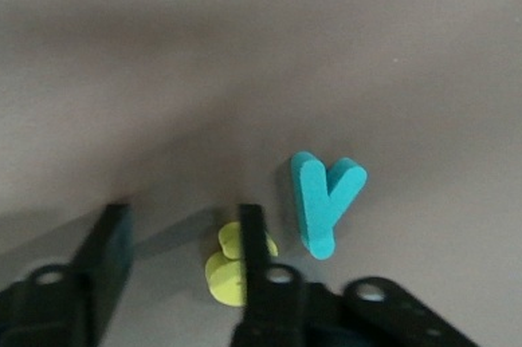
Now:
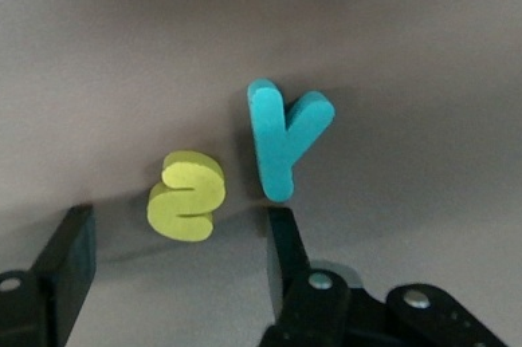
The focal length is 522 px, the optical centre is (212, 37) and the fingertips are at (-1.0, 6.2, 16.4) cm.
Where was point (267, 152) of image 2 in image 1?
[313, 216]
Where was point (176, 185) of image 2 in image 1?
[237, 255]
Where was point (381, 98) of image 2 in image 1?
[400, 158]
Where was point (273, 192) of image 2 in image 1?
[318, 251]
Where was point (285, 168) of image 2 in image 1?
[327, 229]
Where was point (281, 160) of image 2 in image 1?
[324, 222]
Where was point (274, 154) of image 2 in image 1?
[319, 218]
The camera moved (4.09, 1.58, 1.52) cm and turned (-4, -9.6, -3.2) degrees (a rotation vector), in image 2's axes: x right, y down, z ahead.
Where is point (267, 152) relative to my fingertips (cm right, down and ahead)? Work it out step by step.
Same point in image 1: (313, 216)
Lens distortion: small
Without the rotation = (313, 216) rotated by (4, 9.6, 3.2) degrees = (395, 191)
Shift in x = 395 - 267 = 128 px
Pixels from centre = 395 - 212 = 183 px
Depth = (focal length * move right - pixels from centre * move ahead) / shift = (522 * 4.09 - 183 * 1.52) / 128 = (2134.98 - 278.16) / 128 = 1856.82 / 128 = 14.5 cm
Right of the camera = (x - centre x) * depth / focal length = (267 - 212) * 14.5 / 522 = 1.5 cm
Down from the camera = (y - centre y) * depth / focal length = (152 - 37) * 14.5 / 522 = 3.2 cm
From the fingertips = (right, down, depth) - fingertips = (1.5, 3.2, 14.5) - (-1.0, 6.2, 16.4) = (2.5, -3.0, -1.9) cm
Is that point where the fingertips would close? no
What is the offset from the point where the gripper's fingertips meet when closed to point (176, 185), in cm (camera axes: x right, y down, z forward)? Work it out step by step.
Same point in image 1: (237, 255)
Lens distortion: small
Without the rotation = (237, 255) rotated by (4, 9.6, 3.2) degrees = (313, 221)
Shift in x = 313 - 176 = 137 px
Pixels from centre = 313 - 212 = 101 px
Depth = (focal length * move right - pixels from centre * move ahead) / shift = (522 * 4.09 - 101 * 1.52) / 137 = (2134.98 - 153.52) / 137 = 1981.46 / 137 = 14.5 cm
Right of the camera = (x - centre x) * depth / focal length = (176 - 212) * 14.5 / 522 = -1.0 cm
Down from the camera = (y - centre y) * depth / focal length = (185 - 37) * 14.5 / 522 = 4.1 cm
From the fingertips = (right, down, depth) - fingertips = (-1.0, 4.1, 14.5) - (-1.0, 6.2, 16.4) = (0.0, -2.1, -1.9) cm
Is that point where the fingertips would close? no
